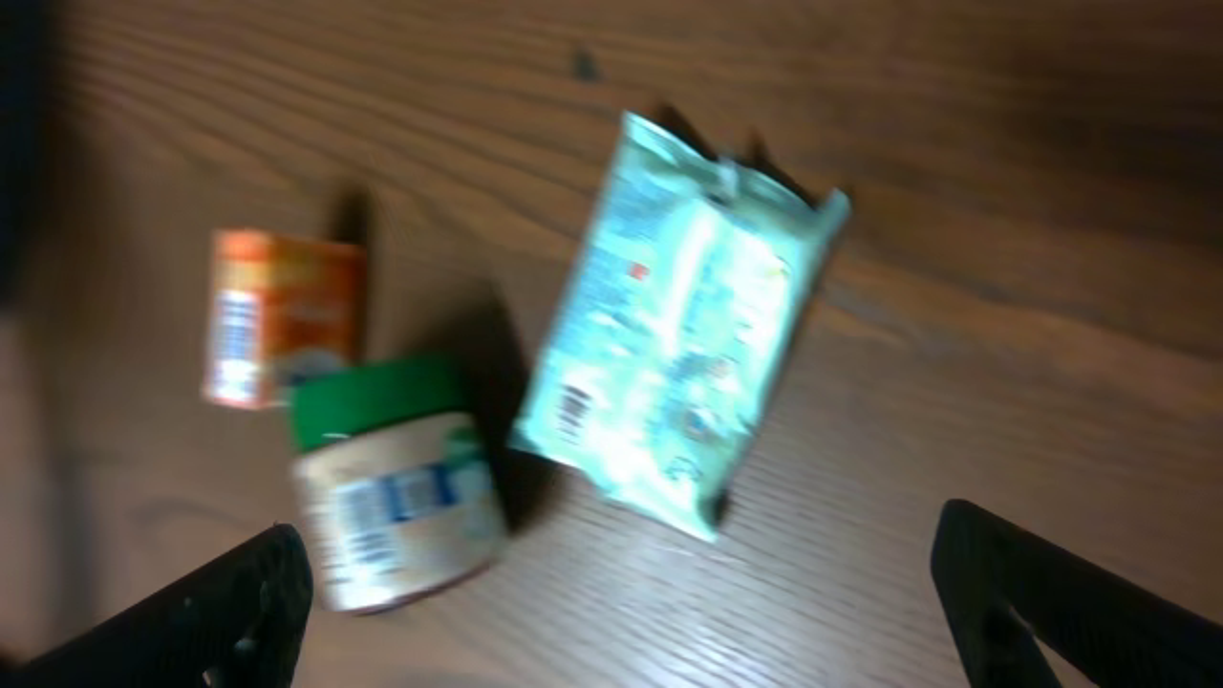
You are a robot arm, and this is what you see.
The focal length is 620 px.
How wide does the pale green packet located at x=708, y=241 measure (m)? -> 0.077
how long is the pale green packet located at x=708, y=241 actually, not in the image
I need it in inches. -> 4.9
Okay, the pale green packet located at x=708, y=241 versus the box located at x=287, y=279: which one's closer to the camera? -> pale green packet
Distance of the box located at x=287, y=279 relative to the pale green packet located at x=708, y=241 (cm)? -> 17.7
